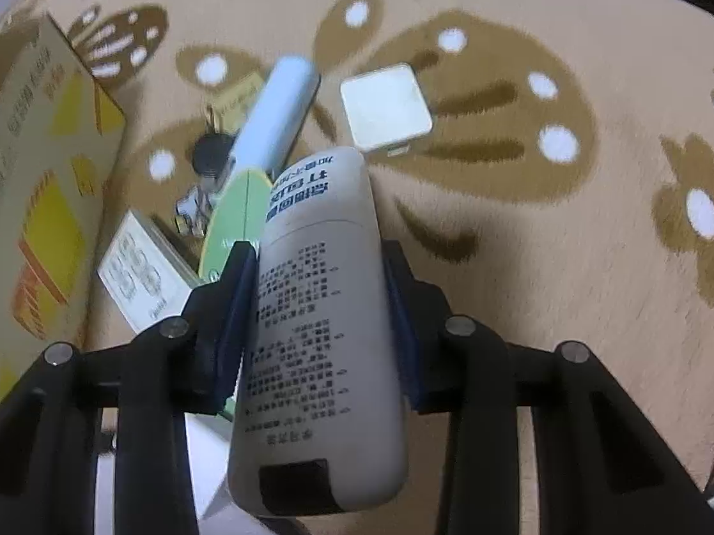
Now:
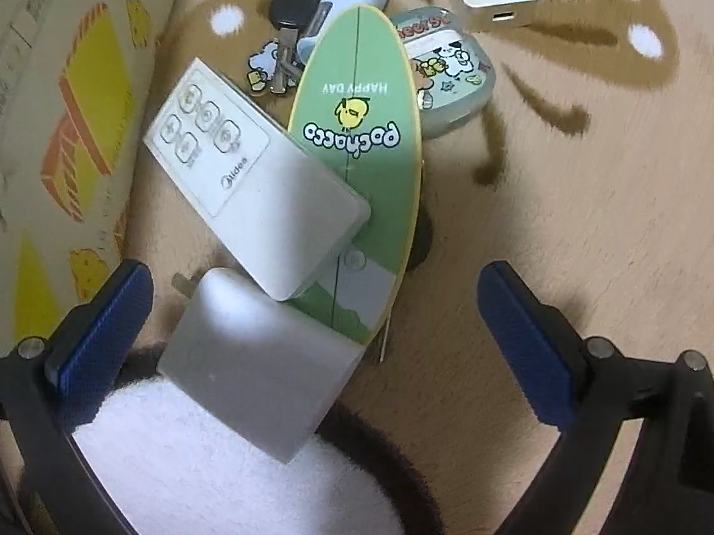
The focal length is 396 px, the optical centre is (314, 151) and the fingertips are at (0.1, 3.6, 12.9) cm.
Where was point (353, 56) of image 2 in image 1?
[243, 217]
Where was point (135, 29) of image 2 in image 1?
[81, 182]
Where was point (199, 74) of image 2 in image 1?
[131, 225]
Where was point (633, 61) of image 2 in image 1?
[540, 170]
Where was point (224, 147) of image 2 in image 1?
[150, 288]
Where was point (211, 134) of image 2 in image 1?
[141, 276]
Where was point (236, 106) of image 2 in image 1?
[157, 257]
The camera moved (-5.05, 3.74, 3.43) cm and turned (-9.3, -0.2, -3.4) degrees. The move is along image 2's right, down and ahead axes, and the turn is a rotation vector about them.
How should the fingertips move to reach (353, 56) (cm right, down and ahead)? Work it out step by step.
Same point in image 1: (243, 217)
Lens distortion: small
With the camera's turn undone = (243, 217) rotated by (9.3, 0.2, 3.4) degrees = (243, 148)
Parallax in x = 243 - 353 = -110 px
Pixels from centre = 243 - 314 = -71 px
Depth = (focal length * move right - pixels from centre * move ahead) / parallax = (396 * (-5.05) - (-71) * 3.43) / (-110) = (-1999.8 - (-243.53)) / (-110) = -1756.27 / (-110) = 16.0 cm
Right of the camera: about 1.6 cm
Down from the camera: about -4.0 cm
From the fingertips = (right, down, depth) - fingertips = (1.6, -4.0, 16.0) - (0.1, 3.6, 12.9) = (1.5, -7.6, 3.1) cm
Between the fingers? no
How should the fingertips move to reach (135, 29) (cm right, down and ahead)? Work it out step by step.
Same point in image 1: (81, 182)
Lens distortion: too large to triangulate
Estimated depth: about 18.0 cm
Right of the camera: about -9.1 cm
Down from the camera: about -6.3 cm
From the fingertips = (right, down, depth) - fingertips = (-9.1, -6.3, 18.0) - (0.1, 3.6, 12.9) = (-9.2, -9.9, 5.1) cm
Between the fingers? no
